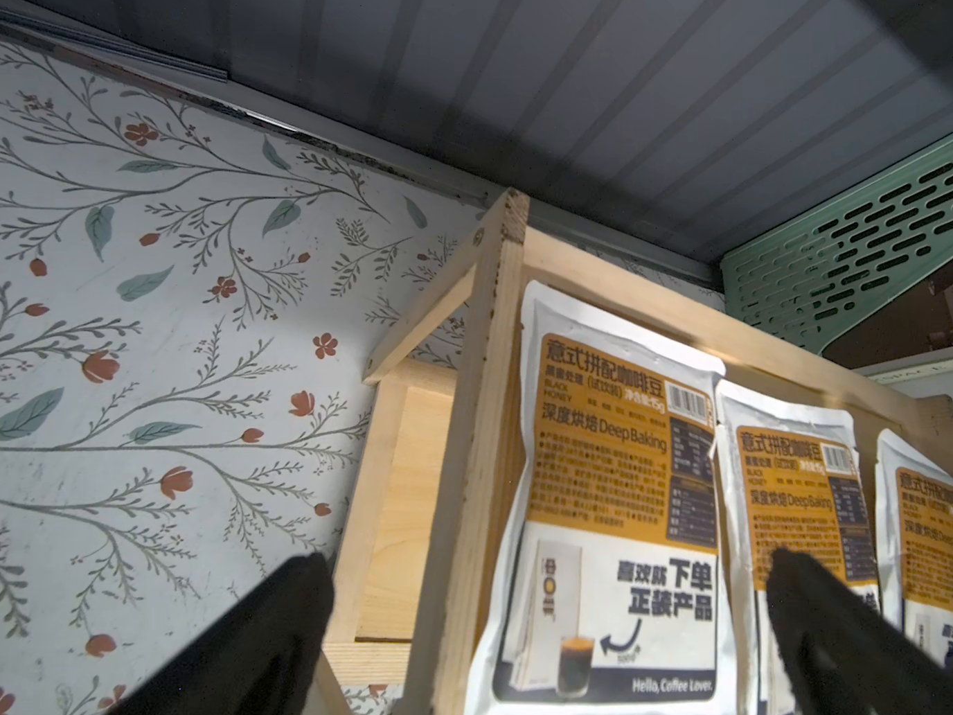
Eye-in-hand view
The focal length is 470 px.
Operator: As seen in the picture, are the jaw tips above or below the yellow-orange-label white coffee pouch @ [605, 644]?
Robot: above
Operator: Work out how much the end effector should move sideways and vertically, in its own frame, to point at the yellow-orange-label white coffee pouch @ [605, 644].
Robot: right 1.8 cm and down 4.9 cm
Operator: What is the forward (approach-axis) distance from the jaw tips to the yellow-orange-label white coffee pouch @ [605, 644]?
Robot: approximately 1.6 cm
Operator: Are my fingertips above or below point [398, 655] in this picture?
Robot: above
